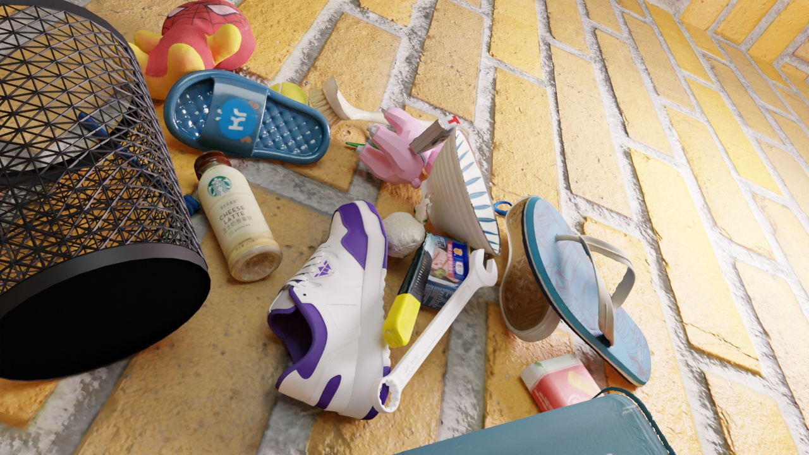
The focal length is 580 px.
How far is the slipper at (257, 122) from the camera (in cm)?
73.1
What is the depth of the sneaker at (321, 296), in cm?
58.4
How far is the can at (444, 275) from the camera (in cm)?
70.1
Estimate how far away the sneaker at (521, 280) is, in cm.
76.5
